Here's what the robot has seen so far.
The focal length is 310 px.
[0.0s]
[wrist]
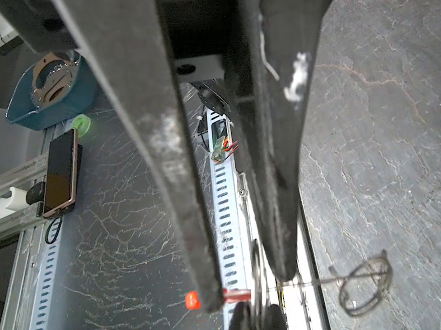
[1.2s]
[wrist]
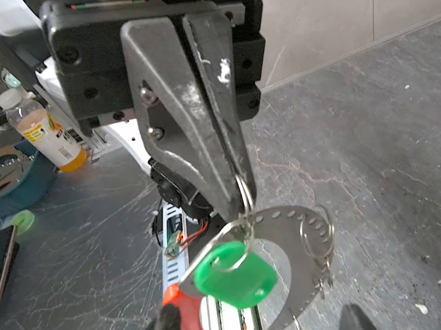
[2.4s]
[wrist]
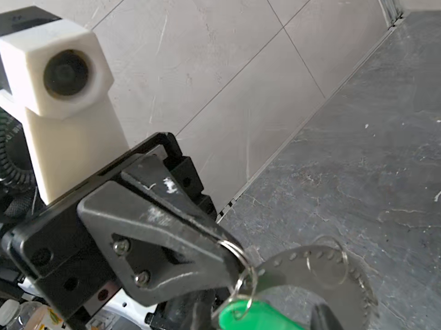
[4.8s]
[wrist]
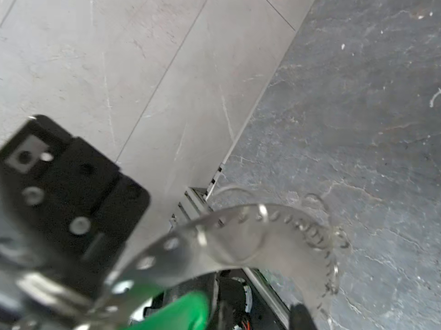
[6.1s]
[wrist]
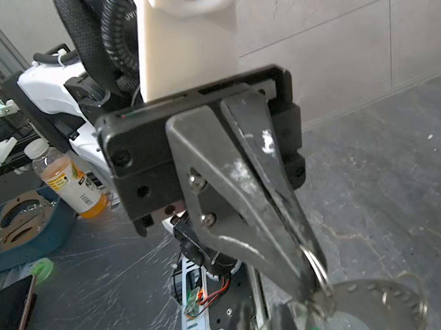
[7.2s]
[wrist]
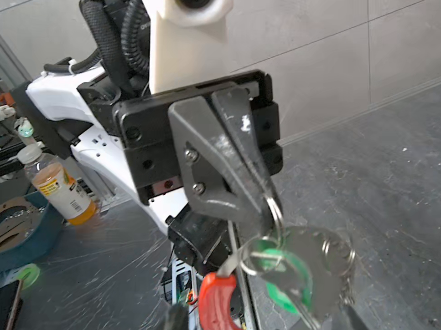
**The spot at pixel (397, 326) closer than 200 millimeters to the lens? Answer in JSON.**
{"answer": false}

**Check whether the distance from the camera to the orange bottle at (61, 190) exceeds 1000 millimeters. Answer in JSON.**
{"answer": false}

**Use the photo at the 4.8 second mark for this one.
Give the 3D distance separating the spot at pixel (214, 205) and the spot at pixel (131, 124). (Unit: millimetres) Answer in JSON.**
{"answer_mm": 232}

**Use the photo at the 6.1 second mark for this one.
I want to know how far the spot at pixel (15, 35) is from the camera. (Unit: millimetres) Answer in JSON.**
{"answer_mm": 596}

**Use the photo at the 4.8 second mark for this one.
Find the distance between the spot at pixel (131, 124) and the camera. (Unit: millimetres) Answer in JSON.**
{"answer_mm": 655}

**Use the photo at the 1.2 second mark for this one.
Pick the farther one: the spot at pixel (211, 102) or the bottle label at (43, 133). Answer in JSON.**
{"answer": "bottle label at (43, 133)"}

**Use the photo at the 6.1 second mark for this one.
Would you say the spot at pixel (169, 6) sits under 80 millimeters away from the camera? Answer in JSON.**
{"answer": false}

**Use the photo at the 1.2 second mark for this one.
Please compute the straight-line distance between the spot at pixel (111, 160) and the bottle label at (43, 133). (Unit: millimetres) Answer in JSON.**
{"answer_mm": 140}

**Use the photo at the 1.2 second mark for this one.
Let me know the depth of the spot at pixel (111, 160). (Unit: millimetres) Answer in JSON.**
{"answer_mm": 739}

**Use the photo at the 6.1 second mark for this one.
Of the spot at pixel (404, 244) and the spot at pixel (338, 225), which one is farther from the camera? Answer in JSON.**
{"answer": "spot at pixel (338, 225)"}

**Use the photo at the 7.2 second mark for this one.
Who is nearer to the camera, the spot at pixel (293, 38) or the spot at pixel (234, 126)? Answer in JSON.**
{"answer": "spot at pixel (234, 126)"}

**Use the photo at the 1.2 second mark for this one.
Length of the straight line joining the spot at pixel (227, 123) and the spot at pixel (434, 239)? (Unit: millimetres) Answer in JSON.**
{"answer_mm": 398}

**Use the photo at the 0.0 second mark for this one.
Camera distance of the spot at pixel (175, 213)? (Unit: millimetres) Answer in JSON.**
{"answer_mm": 74}

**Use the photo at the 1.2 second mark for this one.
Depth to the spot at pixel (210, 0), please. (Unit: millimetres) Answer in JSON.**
{"answer_mm": 155}

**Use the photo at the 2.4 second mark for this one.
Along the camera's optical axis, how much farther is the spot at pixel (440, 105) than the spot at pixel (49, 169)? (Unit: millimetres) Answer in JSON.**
{"answer_mm": 319}

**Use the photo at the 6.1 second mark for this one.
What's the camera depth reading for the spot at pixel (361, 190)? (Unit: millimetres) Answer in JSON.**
{"answer_mm": 526}

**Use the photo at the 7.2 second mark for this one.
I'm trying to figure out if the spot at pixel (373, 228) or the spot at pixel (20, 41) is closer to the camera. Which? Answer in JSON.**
{"answer": "spot at pixel (373, 228)"}

